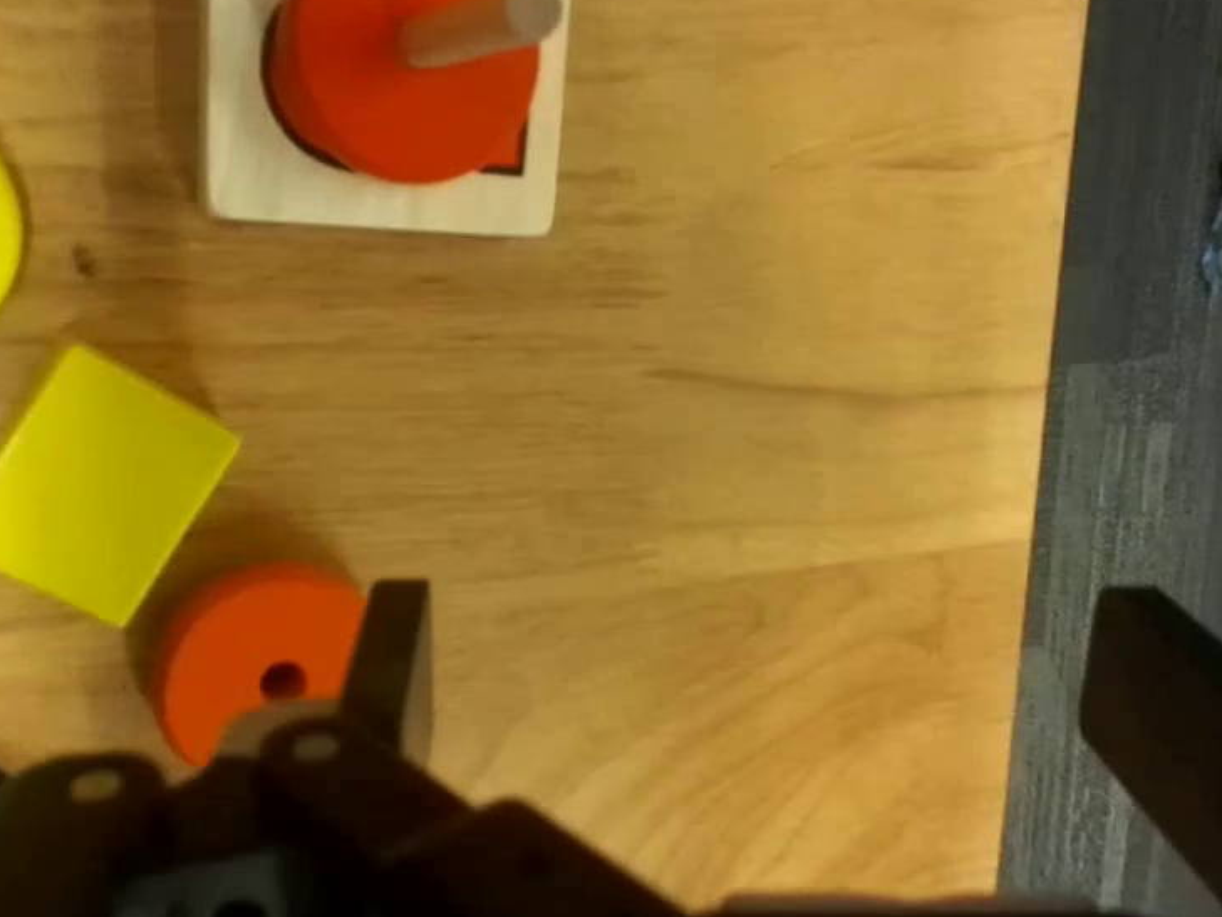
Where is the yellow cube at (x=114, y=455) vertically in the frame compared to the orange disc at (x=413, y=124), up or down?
Down.
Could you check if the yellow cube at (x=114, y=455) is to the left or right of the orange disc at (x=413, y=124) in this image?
Left.
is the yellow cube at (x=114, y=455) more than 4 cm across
Nope.
